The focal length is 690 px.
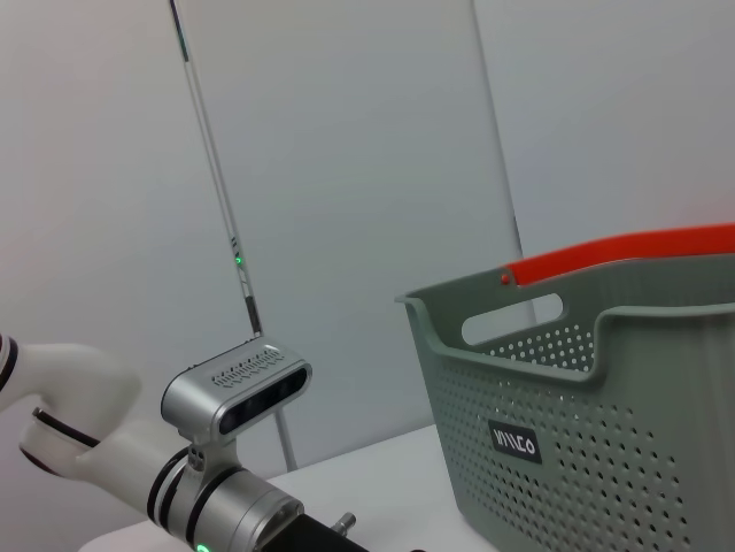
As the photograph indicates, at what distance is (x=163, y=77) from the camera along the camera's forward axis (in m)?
0.77

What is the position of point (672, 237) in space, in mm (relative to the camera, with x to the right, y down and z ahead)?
(262, -36, 618)

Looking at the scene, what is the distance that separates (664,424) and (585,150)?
1.577ft

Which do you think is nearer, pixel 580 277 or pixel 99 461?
pixel 99 461

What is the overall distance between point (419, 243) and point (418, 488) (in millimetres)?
309

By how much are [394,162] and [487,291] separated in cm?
26.9

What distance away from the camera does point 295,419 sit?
827 mm

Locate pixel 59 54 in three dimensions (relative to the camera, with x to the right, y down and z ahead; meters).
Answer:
(-0.333, -0.236, 0.742)

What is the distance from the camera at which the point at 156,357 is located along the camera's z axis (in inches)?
30.81

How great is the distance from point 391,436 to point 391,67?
449mm

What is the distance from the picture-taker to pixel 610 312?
1.082 ft

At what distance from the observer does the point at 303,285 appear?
0.82 metres

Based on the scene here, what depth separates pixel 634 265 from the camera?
2.144ft

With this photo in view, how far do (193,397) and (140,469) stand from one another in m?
0.08

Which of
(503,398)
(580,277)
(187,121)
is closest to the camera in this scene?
(503,398)

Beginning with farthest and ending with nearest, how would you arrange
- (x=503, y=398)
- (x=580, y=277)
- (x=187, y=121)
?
(x=187, y=121) → (x=580, y=277) → (x=503, y=398)

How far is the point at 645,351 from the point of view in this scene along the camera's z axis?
32.4cm

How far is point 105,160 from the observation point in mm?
759

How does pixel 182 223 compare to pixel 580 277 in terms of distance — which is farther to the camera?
pixel 182 223

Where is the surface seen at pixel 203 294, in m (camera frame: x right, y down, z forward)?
(-0.194, 0.019, 0.793)

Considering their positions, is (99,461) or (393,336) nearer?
(99,461)

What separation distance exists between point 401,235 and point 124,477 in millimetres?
469

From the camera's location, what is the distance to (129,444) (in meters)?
0.48
